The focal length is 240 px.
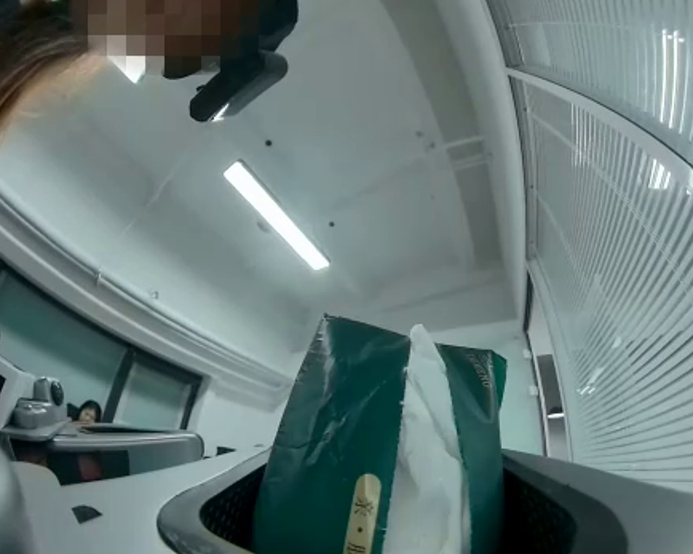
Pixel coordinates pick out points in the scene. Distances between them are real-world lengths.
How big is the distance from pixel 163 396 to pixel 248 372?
1072mm

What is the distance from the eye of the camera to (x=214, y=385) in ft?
8.670

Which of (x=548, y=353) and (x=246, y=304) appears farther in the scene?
(x=246, y=304)

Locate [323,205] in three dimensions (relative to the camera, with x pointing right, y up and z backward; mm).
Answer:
(-255, 779, -2650)

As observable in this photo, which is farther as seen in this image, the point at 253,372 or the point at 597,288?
the point at 253,372

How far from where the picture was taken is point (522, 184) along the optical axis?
102.8 centimetres

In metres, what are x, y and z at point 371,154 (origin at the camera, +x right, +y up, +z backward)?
(0.204, 1.143, -2.181)

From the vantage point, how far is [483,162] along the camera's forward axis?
1977mm

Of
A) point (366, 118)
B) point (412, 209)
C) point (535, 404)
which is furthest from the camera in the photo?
point (412, 209)

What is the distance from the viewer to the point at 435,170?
217.1 centimetres

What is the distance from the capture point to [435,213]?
99.10 inches

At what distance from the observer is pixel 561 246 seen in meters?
0.760

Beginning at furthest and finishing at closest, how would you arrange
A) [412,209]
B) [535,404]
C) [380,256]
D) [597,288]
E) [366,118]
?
[380,256] > [412,209] > [366,118] > [535,404] > [597,288]

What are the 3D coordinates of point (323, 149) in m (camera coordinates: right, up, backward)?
(-0.231, 1.188, -2.208)

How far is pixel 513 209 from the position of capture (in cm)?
137.1

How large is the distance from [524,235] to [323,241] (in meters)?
2.231

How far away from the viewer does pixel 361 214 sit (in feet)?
8.825

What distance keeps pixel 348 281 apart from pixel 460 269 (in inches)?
59.95

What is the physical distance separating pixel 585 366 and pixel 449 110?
2.094m

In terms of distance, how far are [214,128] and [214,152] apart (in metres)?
0.240

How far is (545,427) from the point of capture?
4.202ft

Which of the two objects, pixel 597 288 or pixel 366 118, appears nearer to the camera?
pixel 597 288

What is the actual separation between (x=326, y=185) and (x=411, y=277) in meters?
1.657
